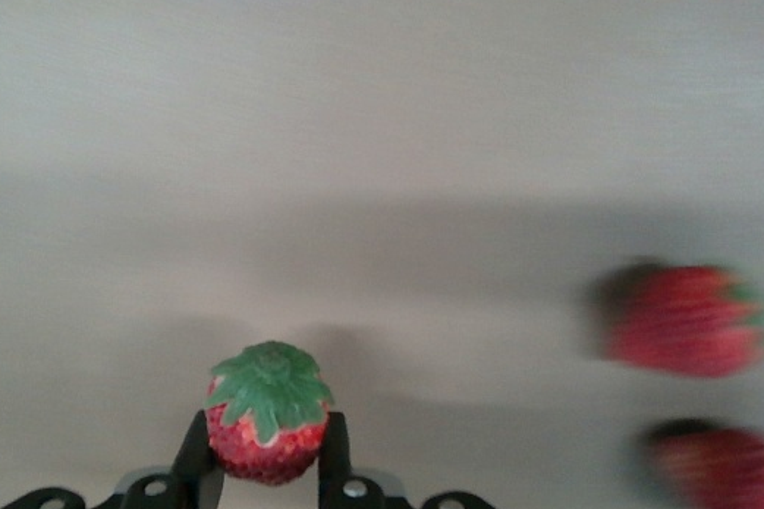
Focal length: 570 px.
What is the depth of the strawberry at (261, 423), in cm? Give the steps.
Actual size ≈ 3.4 cm
Opposite edges: (248, 478), (282, 343)
Apparent size = √((282 - 248)² + (478 - 343)²) = 139 px
Depth = focal length × actual size / apparent size = 570 × 3.4 / 139 = 13.9 cm
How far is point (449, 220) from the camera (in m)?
0.175
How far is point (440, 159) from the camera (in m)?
0.172
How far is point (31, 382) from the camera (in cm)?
19.6
